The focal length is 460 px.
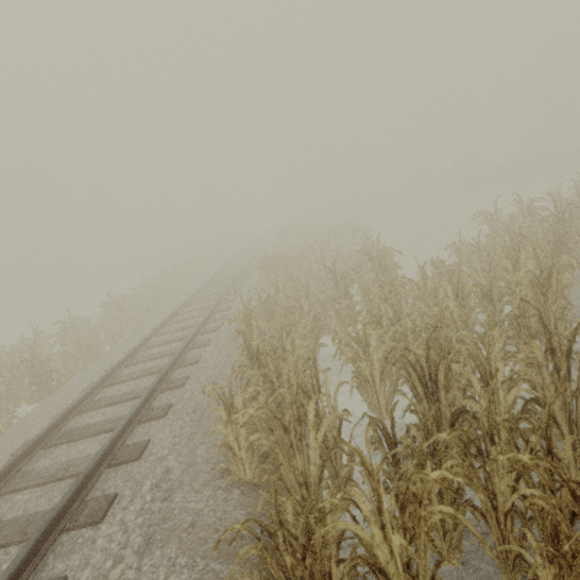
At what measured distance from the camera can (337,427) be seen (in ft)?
16.5

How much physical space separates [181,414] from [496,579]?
5.07m

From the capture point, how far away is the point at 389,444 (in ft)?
13.2

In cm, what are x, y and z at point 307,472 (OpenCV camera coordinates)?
(18, 175, 434)

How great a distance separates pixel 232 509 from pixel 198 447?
1.65 metres

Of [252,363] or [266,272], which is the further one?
[266,272]

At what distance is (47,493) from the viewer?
19.7ft

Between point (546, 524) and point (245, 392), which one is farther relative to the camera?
point (245, 392)

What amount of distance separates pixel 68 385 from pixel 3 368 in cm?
285

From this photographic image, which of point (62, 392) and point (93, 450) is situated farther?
point (62, 392)

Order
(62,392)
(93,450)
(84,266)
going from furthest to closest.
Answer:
1. (84,266)
2. (62,392)
3. (93,450)

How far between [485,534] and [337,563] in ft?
5.47

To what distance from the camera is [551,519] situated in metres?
2.93

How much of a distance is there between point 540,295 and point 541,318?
3.10 m

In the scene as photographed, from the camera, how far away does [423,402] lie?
4586 mm

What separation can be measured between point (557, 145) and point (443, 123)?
22.0 metres

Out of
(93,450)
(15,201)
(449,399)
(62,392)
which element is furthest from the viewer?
(15,201)

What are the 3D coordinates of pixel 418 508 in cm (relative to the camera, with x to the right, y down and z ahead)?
(84, 142, 287)
